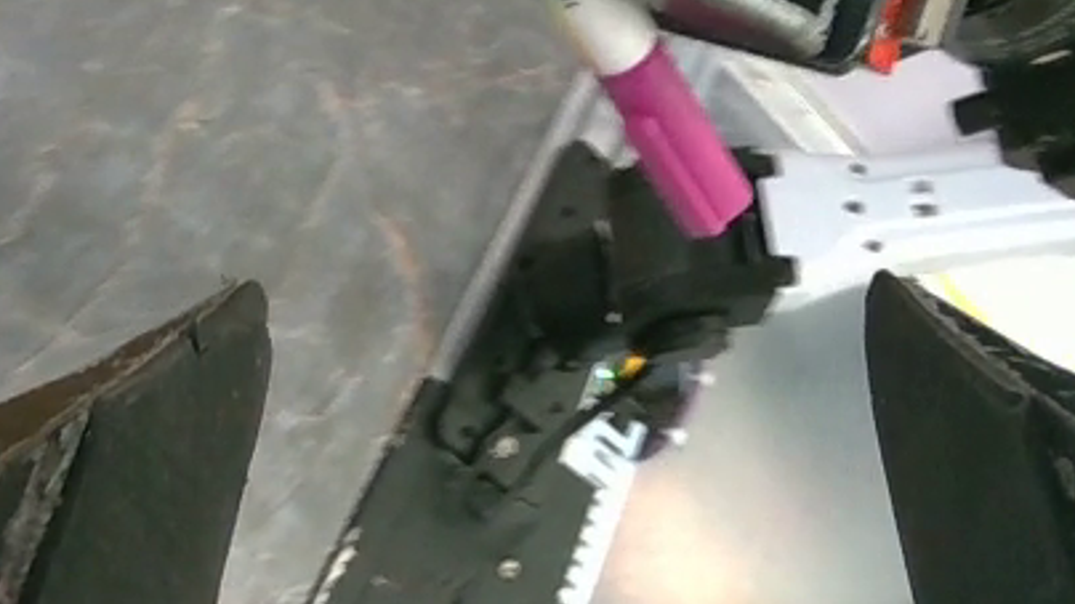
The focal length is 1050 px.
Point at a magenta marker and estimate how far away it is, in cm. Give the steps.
Position in the image: (677, 142)
Edges: (604, 88), (667, 48)
Span in pixels = sqrt((667 - 604)^2 + (88 - 48)^2) = 75 px
Actual span: about 1.0 cm
Distance from the camera = focal length * actual span / span in pixels = 1050 * 1.0 / 75 = 14.0 cm
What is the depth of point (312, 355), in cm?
45.2
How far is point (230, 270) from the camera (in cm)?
43.9
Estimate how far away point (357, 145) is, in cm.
50.5
